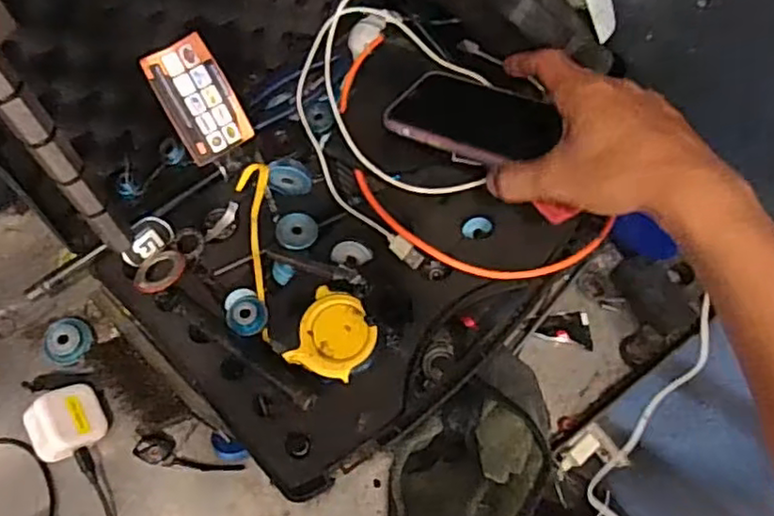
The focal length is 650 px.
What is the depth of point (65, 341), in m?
0.495
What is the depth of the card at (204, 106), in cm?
48.9
